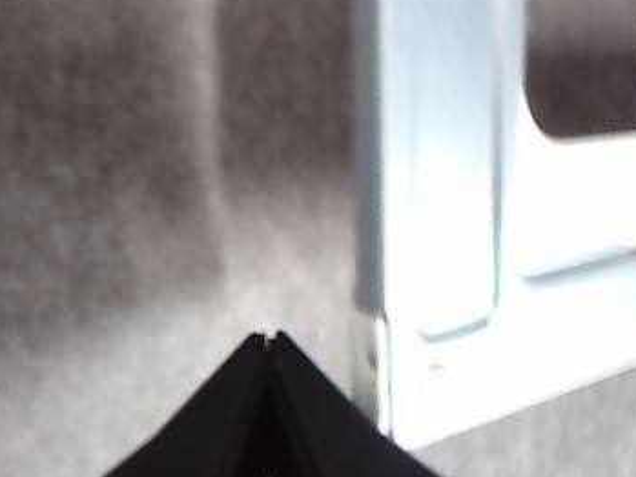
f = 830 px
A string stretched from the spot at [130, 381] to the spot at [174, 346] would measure one centimetre.
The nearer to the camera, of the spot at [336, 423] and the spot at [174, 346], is the spot at [336, 423].
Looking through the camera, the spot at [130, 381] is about fourteen centimetres away.
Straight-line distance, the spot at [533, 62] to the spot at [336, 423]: thirteen centimetres.
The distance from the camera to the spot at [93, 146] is thirteen centimetres.
